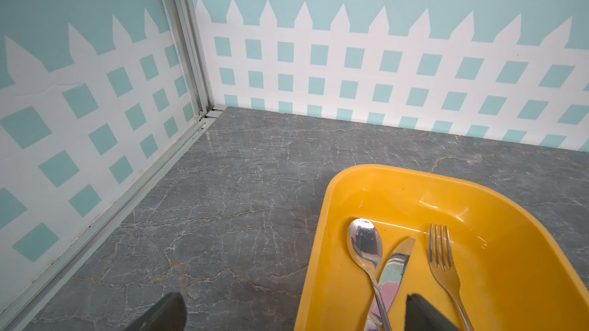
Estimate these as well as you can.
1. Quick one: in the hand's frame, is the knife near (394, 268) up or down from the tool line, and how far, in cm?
7.7cm down.
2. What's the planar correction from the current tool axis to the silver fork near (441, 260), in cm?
14.5cm right / 7.4cm down.
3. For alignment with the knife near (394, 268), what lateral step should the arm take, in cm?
9.8cm right.
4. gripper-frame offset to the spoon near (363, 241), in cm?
6.8cm right / 5.3cm down / 10.0cm forward.
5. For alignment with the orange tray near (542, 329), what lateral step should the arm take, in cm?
16.8cm right.
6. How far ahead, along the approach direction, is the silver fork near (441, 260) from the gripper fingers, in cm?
9.7cm.
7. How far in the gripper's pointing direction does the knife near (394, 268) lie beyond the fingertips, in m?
0.091m.
